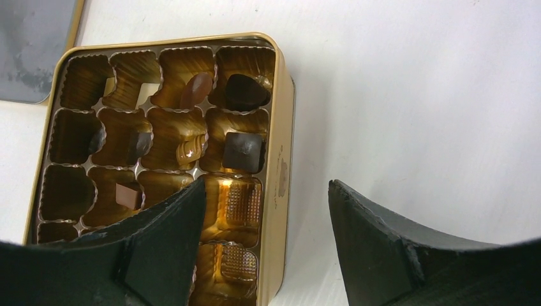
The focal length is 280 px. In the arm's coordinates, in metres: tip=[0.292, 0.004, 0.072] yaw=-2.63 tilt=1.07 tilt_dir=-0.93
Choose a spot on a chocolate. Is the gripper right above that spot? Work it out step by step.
Chocolate: at (247, 95)
Going straight down, the gripper lands at: (269, 185)
Offset right in the picture ≈ -0.022 m
Offset up in the picture ≈ 0.065 m
Picture right, in the arm's axes = (cos(yaw), sin(yaw)) = (cos(-2.63), sin(-2.63)) = (-0.872, -0.490)
Picture up, in the arm's axes = (-sin(yaw), cos(yaw)) = (0.490, -0.872)
Move = offset right × picture right + offset up × picture up = -0.022 × (-0.872, -0.490) + 0.065 × (0.490, -0.872) = (0.051, -0.046) m
Target = tip + move = (0.292, 0.004) + (0.051, -0.046) = (0.343, -0.042) m
Length of the move = √(0.051² + (-0.046)²) = 0.069 m
Lined up (within 0.02 m)? 0.069 ≥ 0.02, so no
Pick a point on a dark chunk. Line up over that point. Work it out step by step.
Dark chunk: at (128, 189)
Going straight down, the gripper lands at: (269, 185)
Offset right in the picture ≈ -0.103 m
Offset up in the picture ≈ 0.000 m
Picture right, in the arm's axes = (cos(yaw), sin(yaw)) = (cos(-2.63), sin(-2.63)) = (-0.872, -0.490)
Picture up, in the arm's axes = (-sin(yaw), cos(yaw)) = (0.490, -0.872)
Move = offset right × picture right + offset up × picture up = -0.103 × (-0.872, -0.490) + 0.000 × (0.490, -0.872) = (0.090, 0.050) m
Target = tip + move = (0.292, 0.004) + (0.090, 0.050) = (0.382, 0.054) m
Length of the move = √(0.090² + 0.050²) = 0.103 m
Lined up before the move (within 0.02 m)? 0.103 ≥ 0.02, so no
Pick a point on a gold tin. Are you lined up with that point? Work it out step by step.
Gold tin: at (118, 82)
Going straight down, the gripper lands at: (269, 185)
Offset right in the picture ≈ -0.119 m
Offset up in the picture ≈ 0.080 m
Picture right, in the arm's axes = (cos(yaw), sin(yaw)) = (cos(-2.63), sin(-2.63)) = (-0.872, -0.490)
Picture up, in the arm's axes = (-sin(yaw), cos(yaw)) = (0.490, -0.872)
Move = offset right × picture right + offset up × picture up = -0.119 × (-0.872, -0.490) + 0.080 × (0.490, -0.872) = (0.143, -0.011) m
Target = tip + move = (0.292, 0.004) + (0.143, -0.011) = (0.435, -0.007) m
Length of the move = √(0.143² + (-0.011)²) = 0.143 m
Lined up (within 0.02 m)? 0.143 ≥ 0.02, so no
